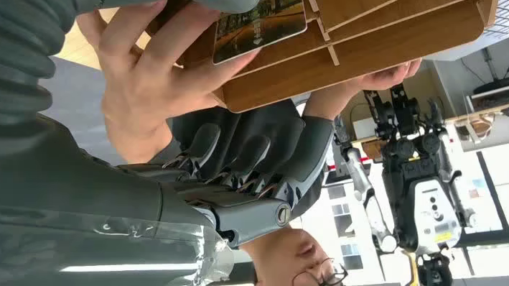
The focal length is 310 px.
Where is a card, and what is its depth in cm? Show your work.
Position in the image: (260, 25)
Endpoints: (214, 42), (304, 8)
Size in pixels = sqrt((304 - 214)^2 + (42 - 8)^2) = 96 px
Actual size: about 5.3 cm
Distance = focal length * actual size / size in pixels = 310 * 5.3 / 96 = 17.1 cm
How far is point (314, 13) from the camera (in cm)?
19.0
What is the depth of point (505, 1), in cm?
44.9
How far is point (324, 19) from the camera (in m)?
0.186
